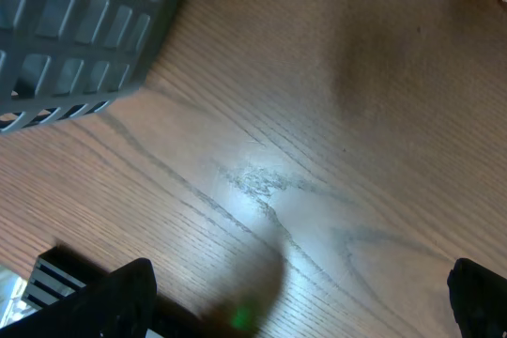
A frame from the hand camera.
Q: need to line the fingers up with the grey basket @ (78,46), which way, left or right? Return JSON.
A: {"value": "left"}
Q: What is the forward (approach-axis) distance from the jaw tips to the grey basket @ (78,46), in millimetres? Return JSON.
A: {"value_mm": 99}
